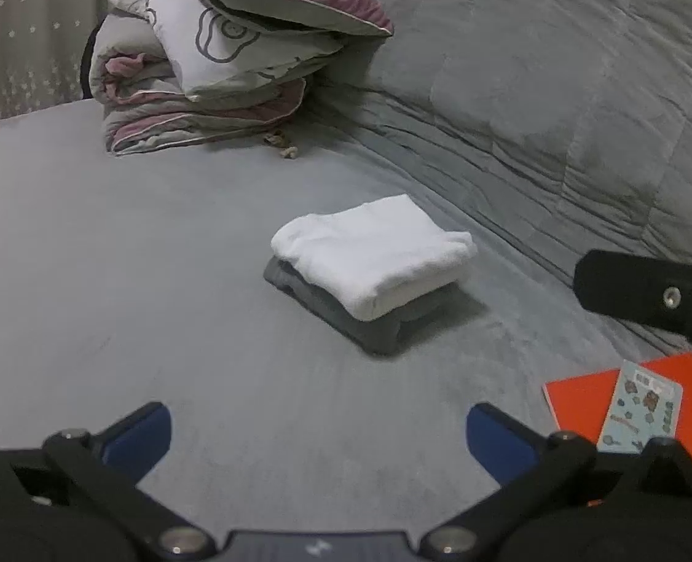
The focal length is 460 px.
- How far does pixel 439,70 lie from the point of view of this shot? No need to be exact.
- 74 cm
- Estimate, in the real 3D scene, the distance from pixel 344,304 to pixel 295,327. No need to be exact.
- 6 cm
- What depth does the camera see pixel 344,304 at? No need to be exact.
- 47 cm
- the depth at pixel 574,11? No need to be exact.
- 56 cm
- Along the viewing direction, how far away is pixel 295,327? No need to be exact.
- 49 cm
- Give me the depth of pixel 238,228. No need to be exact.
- 65 cm
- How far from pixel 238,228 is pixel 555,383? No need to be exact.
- 47 cm
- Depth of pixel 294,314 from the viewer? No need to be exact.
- 51 cm
